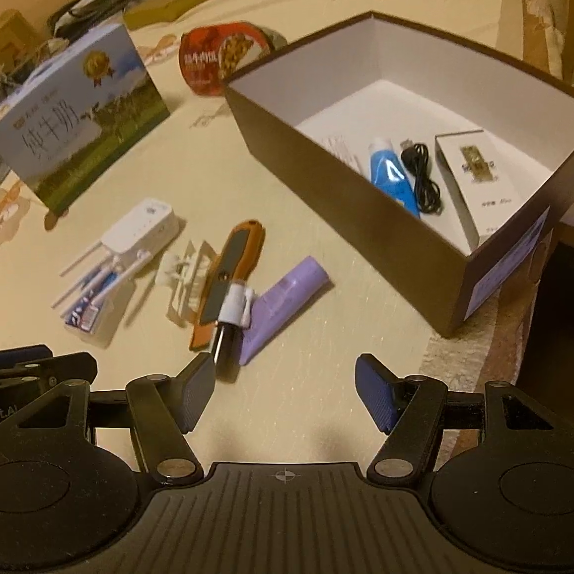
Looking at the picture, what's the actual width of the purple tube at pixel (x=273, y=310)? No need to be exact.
Around 3 centimetres across.
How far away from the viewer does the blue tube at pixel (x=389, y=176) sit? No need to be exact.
37 centimetres from the camera.
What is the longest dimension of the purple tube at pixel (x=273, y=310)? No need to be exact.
10 centimetres or so.
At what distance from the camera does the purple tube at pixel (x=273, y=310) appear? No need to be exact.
Its depth is about 33 centimetres.
